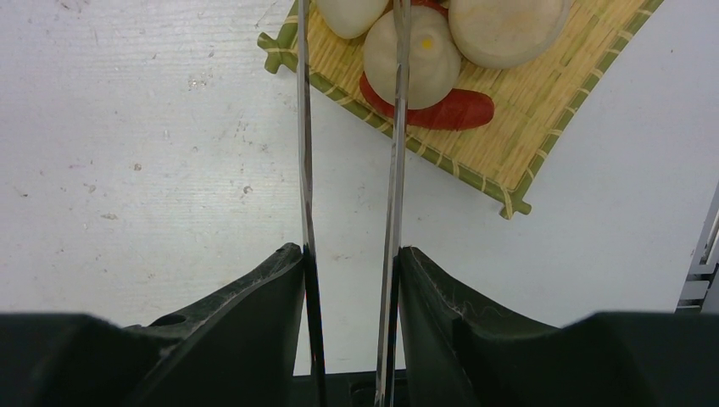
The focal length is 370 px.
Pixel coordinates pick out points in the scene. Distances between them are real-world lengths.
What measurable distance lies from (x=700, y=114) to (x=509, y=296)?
0.706 feet

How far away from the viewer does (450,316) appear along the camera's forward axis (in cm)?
7.4

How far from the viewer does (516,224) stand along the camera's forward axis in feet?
1.016

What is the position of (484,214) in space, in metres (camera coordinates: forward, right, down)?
(0.303, 0.105, 0.009)

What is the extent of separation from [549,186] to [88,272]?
1.223 feet

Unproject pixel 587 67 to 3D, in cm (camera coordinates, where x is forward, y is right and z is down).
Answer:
(26.7, 16.9, -9.9)

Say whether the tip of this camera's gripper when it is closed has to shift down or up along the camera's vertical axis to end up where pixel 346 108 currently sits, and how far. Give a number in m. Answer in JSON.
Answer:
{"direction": "up", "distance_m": 0.086}

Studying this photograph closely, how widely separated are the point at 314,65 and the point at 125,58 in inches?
4.90

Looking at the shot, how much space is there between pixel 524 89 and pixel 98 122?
0.302 meters

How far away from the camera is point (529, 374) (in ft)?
0.145

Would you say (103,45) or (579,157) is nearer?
(103,45)

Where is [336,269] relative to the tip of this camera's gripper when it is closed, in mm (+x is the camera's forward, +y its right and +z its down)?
(156, -14, 37)

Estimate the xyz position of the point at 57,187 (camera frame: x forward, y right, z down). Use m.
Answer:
(0.260, -0.214, -0.011)

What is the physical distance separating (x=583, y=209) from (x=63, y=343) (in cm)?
35.6

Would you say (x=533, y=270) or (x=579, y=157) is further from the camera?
(x=533, y=270)

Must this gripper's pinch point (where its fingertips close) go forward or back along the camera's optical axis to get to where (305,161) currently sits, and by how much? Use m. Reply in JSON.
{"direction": "forward", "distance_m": 0.125}

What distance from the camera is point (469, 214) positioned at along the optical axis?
30.2 centimetres

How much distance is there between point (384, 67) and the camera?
0.204 m

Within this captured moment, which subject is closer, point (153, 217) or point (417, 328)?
point (417, 328)

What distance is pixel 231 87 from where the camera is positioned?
253mm

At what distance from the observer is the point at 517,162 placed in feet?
0.909

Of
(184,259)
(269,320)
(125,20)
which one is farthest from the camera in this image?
(184,259)

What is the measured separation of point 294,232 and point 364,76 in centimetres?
13.0

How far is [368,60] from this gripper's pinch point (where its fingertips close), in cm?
11.8

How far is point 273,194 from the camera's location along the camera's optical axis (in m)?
0.280

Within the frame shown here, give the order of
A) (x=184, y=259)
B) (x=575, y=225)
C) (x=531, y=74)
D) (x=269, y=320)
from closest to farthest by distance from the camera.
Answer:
(x=269, y=320) → (x=531, y=74) → (x=184, y=259) → (x=575, y=225)

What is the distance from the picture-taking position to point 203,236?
0.283m
